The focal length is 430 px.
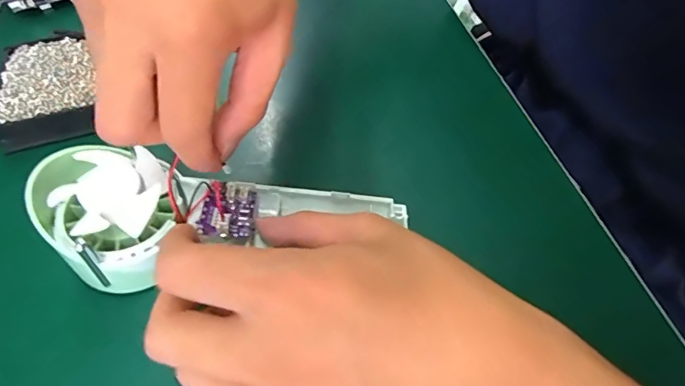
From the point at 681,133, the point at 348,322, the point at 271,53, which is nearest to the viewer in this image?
the point at 348,322

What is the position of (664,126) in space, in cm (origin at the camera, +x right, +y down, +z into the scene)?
(21.0, -4.4, 28.2)

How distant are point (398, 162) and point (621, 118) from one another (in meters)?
0.164

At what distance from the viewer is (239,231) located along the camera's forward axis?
0.688 ft

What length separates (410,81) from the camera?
34.5 centimetres

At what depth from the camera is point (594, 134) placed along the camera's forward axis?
1.031 ft

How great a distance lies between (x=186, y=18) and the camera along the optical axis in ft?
0.450

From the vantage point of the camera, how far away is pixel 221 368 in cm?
15.0

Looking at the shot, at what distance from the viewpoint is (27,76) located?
27.7 cm

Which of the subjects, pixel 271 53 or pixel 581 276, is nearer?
pixel 271 53

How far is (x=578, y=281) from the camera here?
0.219 meters

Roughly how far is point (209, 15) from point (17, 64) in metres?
0.232

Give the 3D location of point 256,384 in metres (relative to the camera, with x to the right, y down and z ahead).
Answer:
(-0.029, 0.064, 0.148)

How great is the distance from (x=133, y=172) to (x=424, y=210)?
0.160m

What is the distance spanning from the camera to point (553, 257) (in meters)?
0.232

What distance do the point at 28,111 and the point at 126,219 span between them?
13.9 cm

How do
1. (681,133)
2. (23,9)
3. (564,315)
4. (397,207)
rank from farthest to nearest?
1. (23,9)
2. (681,133)
3. (397,207)
4. (564,315)

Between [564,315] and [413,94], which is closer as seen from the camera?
[564,315]

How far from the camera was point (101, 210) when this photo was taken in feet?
0.616

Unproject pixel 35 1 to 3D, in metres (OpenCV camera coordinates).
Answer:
(-0.267, -0.166, 0.353)

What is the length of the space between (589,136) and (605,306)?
6.23 inches

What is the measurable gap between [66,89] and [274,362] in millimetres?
242

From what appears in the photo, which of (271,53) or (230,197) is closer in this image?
(271,53)
